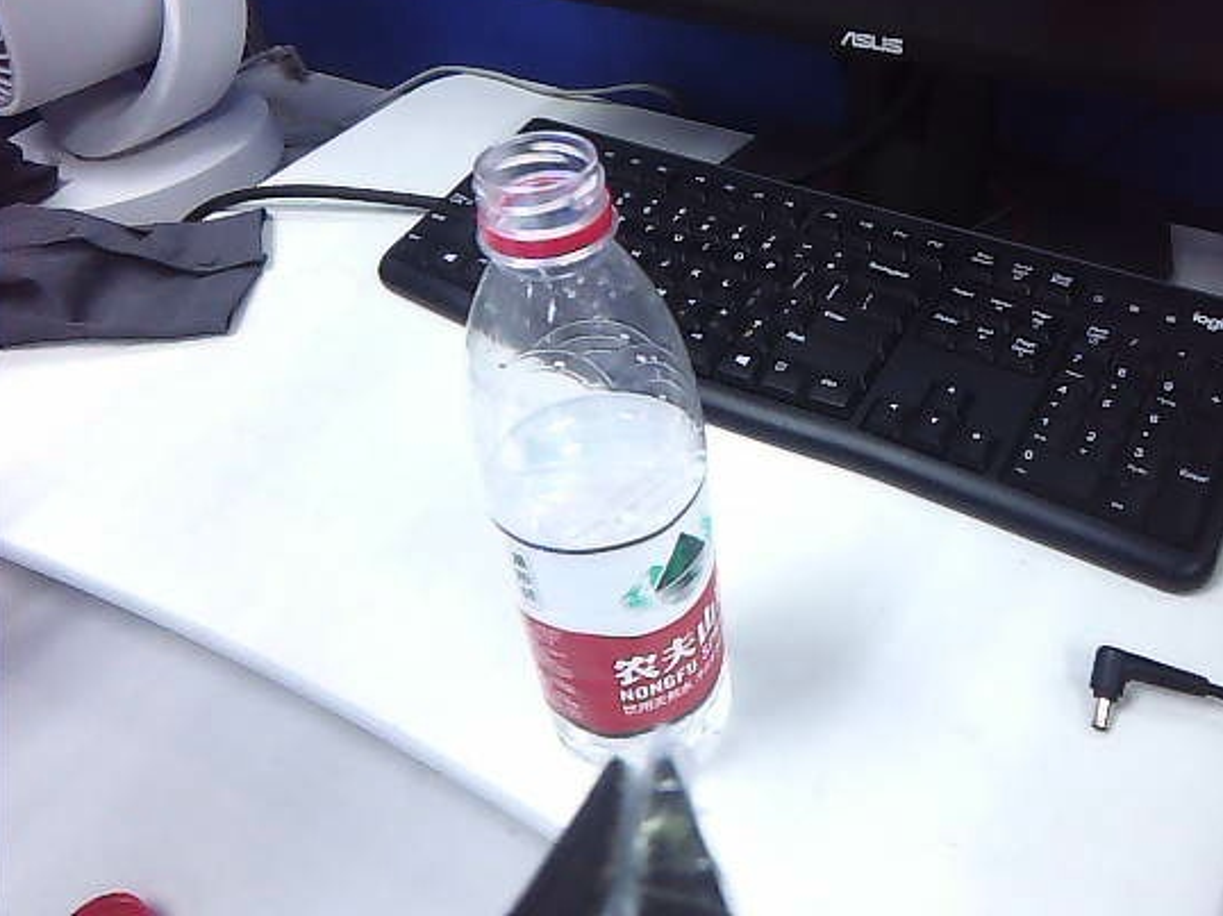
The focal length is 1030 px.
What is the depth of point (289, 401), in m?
0.515
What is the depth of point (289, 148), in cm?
80.7
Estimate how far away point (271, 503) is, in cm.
46.4
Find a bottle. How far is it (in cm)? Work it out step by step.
Pixel: (596, 508)
Endpoints: (478, 459), (703, 427)
Size in pixels = √((703 − 478)² + (459 − 427)²) = 227 px
Physical size ≈ 5.9 cm
Depth = focal length × physical size ÷ size in pixels = 1030 × 5.9 ÷ 227 = 26.8 cm
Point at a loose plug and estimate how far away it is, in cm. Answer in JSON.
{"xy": [1105, 685], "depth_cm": 36.0}
